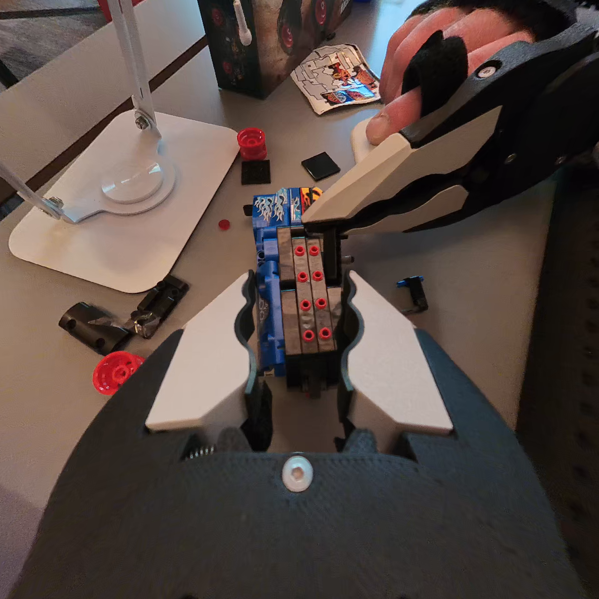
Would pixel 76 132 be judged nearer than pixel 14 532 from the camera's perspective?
No

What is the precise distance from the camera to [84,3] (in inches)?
74.58

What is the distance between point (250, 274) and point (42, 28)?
3.088m

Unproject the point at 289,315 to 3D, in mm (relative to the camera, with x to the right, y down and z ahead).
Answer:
(-5, 8, 127)

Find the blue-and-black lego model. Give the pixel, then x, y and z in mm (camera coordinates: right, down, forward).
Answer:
(296, 291), at (-1, -4, 133)

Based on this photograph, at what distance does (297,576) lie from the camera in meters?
0.038

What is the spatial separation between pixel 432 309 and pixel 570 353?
0.097 meters

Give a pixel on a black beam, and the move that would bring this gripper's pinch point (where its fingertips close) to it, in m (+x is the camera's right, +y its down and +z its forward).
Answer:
[331, 256], offset (0.018, -0.009, -0.011)

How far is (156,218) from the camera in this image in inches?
10.00

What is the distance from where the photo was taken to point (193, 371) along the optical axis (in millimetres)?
75

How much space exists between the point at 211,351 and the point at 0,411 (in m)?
0.236

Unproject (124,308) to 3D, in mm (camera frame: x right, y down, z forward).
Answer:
(-154, 8, 222)

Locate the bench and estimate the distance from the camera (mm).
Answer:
(437, 259), 240 mm

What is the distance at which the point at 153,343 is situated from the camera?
0.689 ft

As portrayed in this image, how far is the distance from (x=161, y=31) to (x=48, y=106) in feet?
0.699

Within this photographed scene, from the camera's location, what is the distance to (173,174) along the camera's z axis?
270mm

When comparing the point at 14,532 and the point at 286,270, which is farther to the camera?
the point at 14,532

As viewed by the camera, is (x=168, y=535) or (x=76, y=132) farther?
(x=76, y=132)

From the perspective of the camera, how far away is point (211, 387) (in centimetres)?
7.1

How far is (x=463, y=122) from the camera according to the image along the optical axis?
113mm
